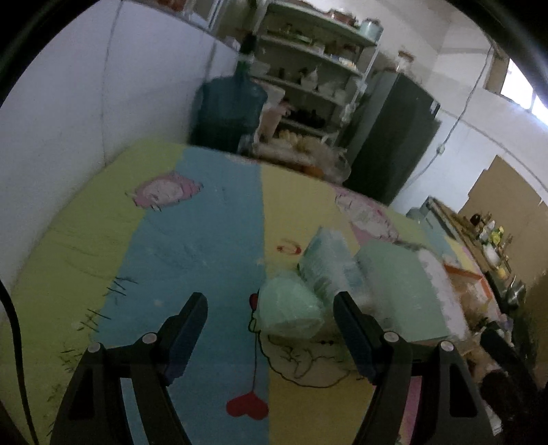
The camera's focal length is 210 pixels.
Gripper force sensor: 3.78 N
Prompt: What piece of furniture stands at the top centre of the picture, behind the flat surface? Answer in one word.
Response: Shelf

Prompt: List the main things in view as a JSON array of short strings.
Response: ["two dark gripper fingers", "colourful printed mat", "pale crumpled item", "grey-white item", "pale green item", "shelves with assorted items", "dark upright object", "white wall"]

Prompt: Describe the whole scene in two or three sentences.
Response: Two dark gripper fingers reach over a colourful mat with blue, orange and green areas and small printed pictures. A few pale, soft-looking items sit together near the fingers, with more clutter along the right side. In the background there are shelves holding assorted items, a dark upright object and white walls.

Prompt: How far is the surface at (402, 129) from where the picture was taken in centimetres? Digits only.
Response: 144.1

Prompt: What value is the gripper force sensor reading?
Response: The gripper force sensor reads 3.78 N.

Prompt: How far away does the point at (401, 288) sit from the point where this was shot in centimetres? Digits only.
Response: 12.8

